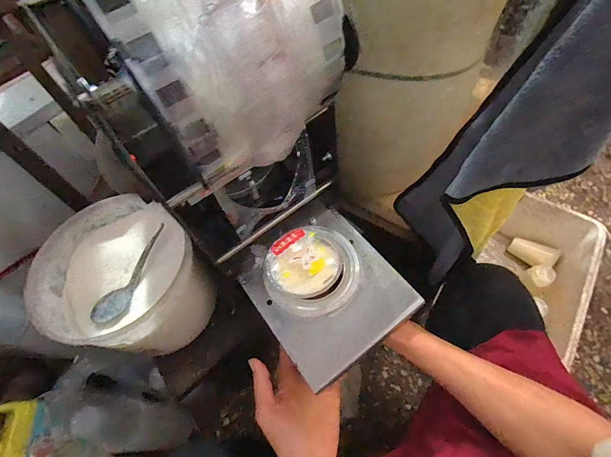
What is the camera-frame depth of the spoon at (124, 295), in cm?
46.6
